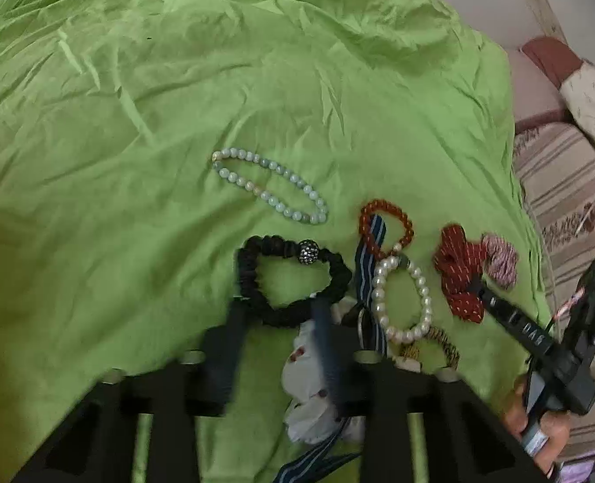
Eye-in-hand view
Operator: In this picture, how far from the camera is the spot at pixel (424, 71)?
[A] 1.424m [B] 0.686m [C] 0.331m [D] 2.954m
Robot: C
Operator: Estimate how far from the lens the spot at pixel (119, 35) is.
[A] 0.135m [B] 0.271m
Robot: A
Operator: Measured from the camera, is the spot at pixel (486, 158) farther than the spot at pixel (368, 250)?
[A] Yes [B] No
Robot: A
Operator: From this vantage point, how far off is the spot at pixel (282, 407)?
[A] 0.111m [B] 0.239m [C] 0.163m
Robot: A
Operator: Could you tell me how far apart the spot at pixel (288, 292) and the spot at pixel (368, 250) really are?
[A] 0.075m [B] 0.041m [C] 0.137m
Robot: A
